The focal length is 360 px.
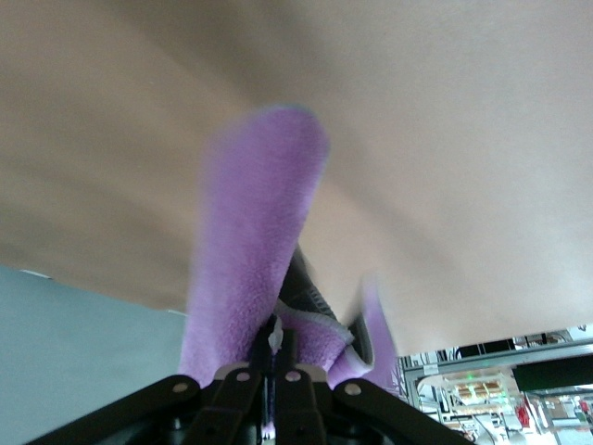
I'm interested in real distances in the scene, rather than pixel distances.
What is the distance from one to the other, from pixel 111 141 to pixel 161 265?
33.4cm

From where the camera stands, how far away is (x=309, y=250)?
2.202 ft

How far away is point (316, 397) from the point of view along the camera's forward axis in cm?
11.1

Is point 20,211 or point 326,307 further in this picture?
point 20,211

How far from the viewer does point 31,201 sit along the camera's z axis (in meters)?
0.513

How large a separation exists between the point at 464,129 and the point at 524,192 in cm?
19.7

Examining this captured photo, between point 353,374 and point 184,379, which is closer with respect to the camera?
point 184,379

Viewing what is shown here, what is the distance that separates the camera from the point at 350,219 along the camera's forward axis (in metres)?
0.587

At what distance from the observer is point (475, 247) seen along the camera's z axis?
2.280 feet

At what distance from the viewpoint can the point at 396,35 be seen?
0.327 metres

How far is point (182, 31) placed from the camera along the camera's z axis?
31.5 centimetres

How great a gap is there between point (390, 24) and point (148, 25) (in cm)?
21.2

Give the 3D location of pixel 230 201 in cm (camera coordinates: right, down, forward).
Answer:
(-4.7, -1.7, 24.4)

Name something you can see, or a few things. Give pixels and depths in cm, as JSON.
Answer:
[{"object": "towel", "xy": [255, 251], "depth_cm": 21.2}]

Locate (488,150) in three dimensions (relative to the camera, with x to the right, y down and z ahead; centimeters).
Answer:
(24.6, -9.8, 46.3)

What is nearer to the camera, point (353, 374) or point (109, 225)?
point (353, 374)

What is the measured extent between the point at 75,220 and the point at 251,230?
46.5 cm

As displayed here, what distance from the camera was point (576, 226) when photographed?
0.642 m
